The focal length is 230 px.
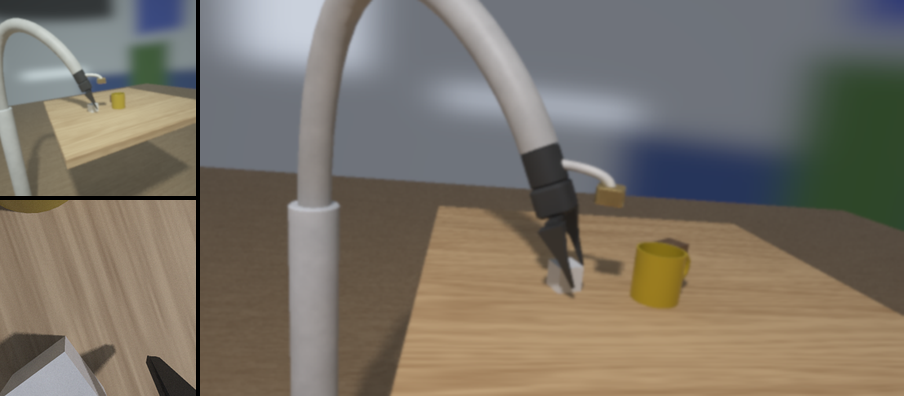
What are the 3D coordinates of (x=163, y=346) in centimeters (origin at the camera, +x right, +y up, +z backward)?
(3.8, -2.9, -14.2)

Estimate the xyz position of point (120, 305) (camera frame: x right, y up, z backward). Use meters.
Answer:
(0.013, -0.004, -0.139)

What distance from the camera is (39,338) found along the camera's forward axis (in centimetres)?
13.3

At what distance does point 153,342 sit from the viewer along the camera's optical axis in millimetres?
142

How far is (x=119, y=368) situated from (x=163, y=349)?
28 millimetres

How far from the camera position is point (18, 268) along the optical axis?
0.428 feet

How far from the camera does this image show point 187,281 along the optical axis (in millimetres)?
144

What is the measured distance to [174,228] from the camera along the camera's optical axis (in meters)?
0.142

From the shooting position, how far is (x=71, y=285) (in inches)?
5.31

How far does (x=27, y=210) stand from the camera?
4.99 inches

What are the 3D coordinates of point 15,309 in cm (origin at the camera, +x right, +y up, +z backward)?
(-4.8, -0.7, -13.1)

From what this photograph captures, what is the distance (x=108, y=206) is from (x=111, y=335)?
0.075m

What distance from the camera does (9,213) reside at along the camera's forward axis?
0.425ft

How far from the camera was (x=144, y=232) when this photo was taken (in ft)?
0.459

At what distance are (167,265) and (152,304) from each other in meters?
0.024
